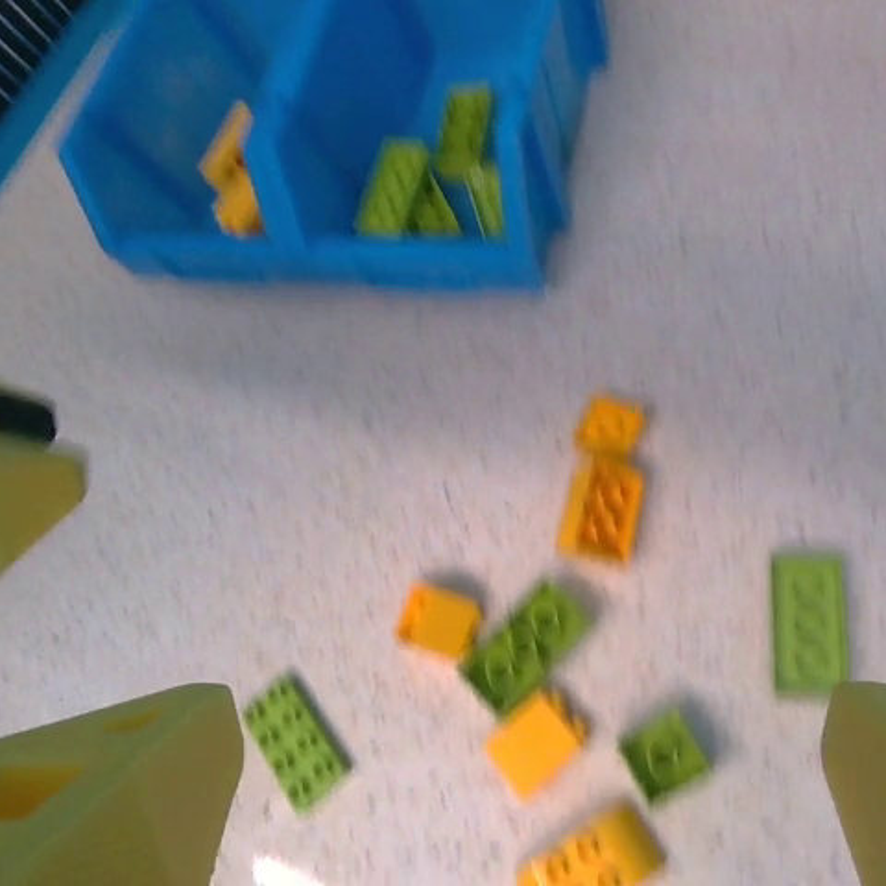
how far do the fingers have to go forward to get to the long green brick at (547, 626)
In centimeters, please.
around 20.8 cm
Right or left: which way to slide the gripper toward the long green brick at (547, 626)?
right
